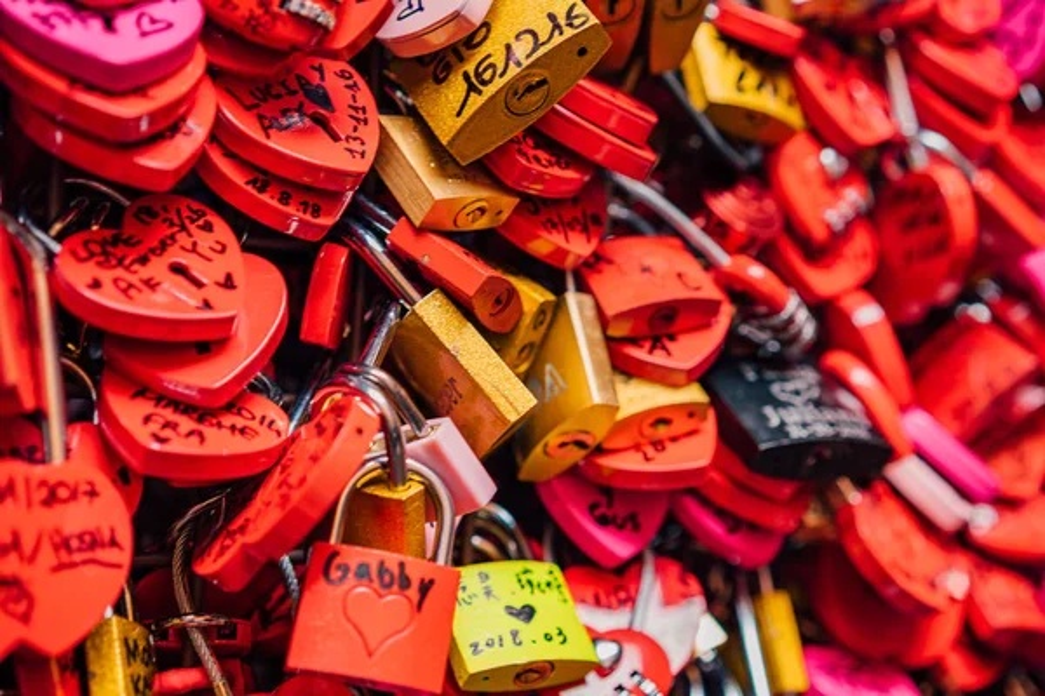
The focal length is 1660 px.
Prompt: Straight-line distance, the surface at x=474, y=301 to the yellow padlock at x=568, y=392?
Response: approx 0.037 m

Prompt: Give me the depth of the yellow padlock at x=568, y=392.
Response: Roughly 0.389 m.

Prompt: Judging from the image, how far is the black padlock at x=791, y=421 from the padlock at x=457, y=352?
Response: Just about 0.100 m.

Prompt: How much further away from here is the padlock at x=457, y=352 than the surface at x=42, y=93?
Response: By about 0.049 m.

Prompt: the depth at the black padlock at x=791, y=421?
Response: 0.419 m, roughly.

Prompt: I want to know how far the surface at x=141, y=319 is from the camera.
Response: 0.323 m from the camera.

